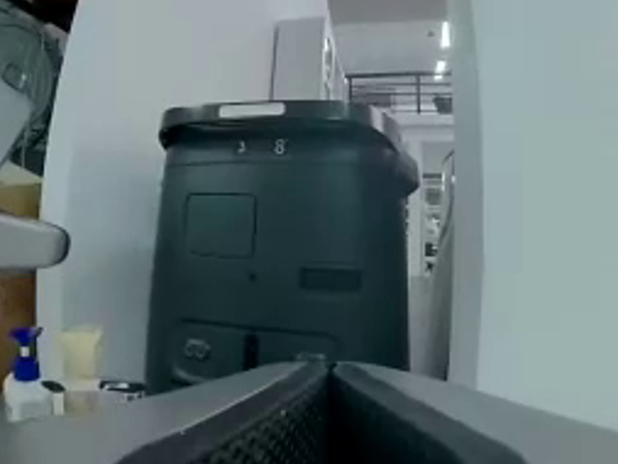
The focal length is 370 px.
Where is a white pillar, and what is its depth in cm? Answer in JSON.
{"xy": [526, 59], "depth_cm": 32.5}
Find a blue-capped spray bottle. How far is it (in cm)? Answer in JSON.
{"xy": [25, 382], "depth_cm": 30.8}
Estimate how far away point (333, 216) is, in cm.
68.2
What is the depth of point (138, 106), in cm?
91.4
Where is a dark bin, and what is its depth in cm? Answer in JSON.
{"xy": [277, 228], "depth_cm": 68.6}
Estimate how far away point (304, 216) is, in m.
0.685
